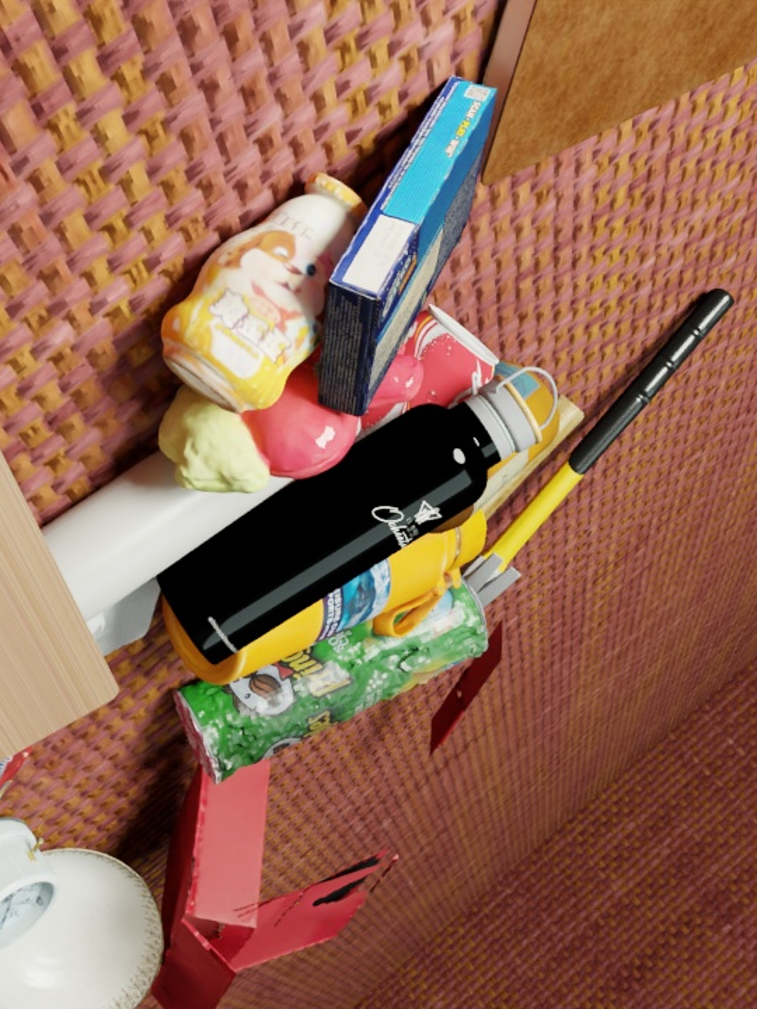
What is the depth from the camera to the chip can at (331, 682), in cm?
90.8
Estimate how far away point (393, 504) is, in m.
0.65
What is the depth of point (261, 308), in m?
0.54
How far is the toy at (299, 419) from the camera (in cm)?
62.2
